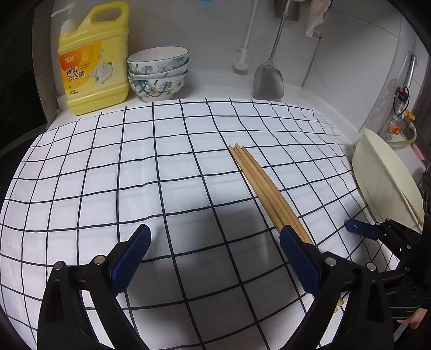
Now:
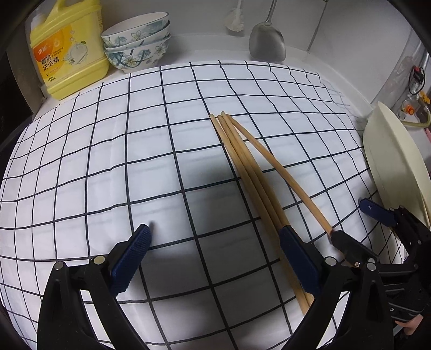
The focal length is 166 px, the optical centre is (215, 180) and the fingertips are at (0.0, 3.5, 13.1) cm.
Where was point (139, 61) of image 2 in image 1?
[161, 92]
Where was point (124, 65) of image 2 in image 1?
[147, 93]
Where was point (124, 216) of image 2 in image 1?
[161, 226]
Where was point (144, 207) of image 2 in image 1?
[178, 219]
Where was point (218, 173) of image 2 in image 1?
[239, 193]
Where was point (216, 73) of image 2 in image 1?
[228, 110]
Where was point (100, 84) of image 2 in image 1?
[123, 107]
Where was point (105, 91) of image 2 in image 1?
[129, 114]
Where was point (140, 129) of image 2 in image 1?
[168, 154]
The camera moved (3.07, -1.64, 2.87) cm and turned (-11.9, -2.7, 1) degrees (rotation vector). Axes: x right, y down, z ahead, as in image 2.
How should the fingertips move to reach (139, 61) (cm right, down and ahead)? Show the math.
Same point in image 1: (161, 92)
Lens distortion: too large to triangulate
Depth ≈ 18.6 cm
Right of the camera ≈ -11.8 cm
Down from the camera ≈ -18.3 cm
Offset = (right, down, depth) - fingertips = (-11.8, -18.3, 18.6) - (0.0, 3.5, 13.1) = (-11.8, -21.8, 5.5) cm
Would the fingertips close on that exact spot? no
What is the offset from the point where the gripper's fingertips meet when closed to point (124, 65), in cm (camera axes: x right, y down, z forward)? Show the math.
Same point in image 1: (147, 93)
Lens distortion: too large to triangulate
Depth ≈ 18.5 cm
Right of the camera ≈ -14.3 cm
Down from the camera ≈ -18.1 cm
Offset = (right, down, depth) - fingertips = (-14.3, -18.1, 18.5) - (0.0, 3.5, 13.1) = (-14.3, -21.6, 5.4) cm
Would the fingertips close on that exact spot? no
